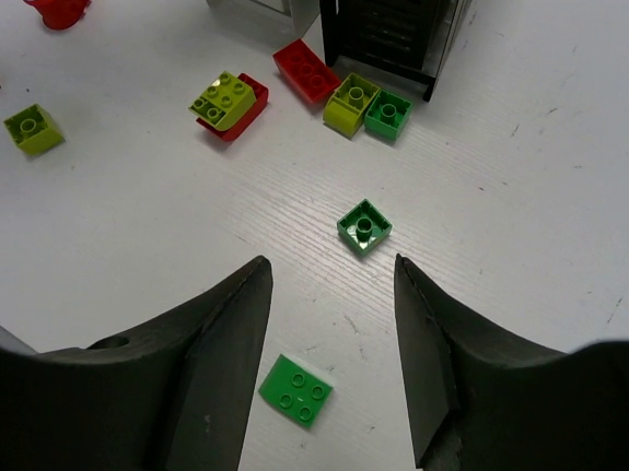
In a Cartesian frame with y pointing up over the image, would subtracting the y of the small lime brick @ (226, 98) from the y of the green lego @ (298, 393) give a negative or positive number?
Negative
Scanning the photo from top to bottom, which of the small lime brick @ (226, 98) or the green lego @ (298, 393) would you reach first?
The small lime brick
